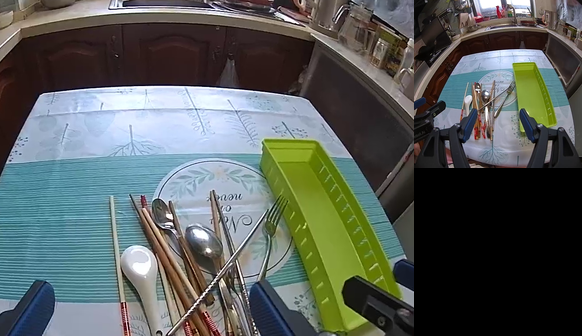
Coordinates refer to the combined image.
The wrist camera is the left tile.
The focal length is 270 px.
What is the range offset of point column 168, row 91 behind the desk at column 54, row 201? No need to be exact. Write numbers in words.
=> twenty-six centimetres
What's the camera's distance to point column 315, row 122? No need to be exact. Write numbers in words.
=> sixty centimetres
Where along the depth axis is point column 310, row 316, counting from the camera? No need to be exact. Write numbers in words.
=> twenty-seven centimetres
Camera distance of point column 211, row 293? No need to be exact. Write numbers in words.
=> twenty-seven centimetres
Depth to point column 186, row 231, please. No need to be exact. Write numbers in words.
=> thirty-two centimetres
